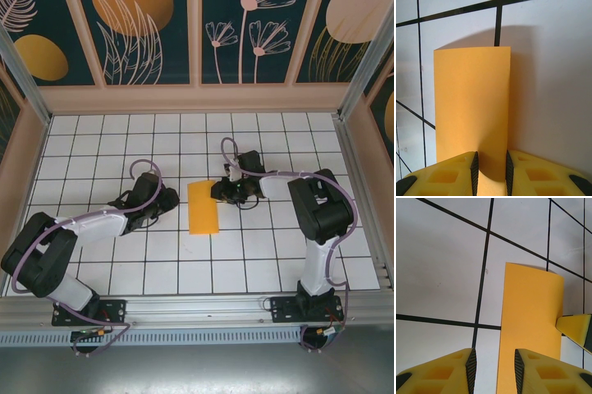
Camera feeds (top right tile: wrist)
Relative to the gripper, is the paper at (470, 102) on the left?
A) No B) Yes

B)

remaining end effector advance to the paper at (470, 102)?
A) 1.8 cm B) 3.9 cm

A)

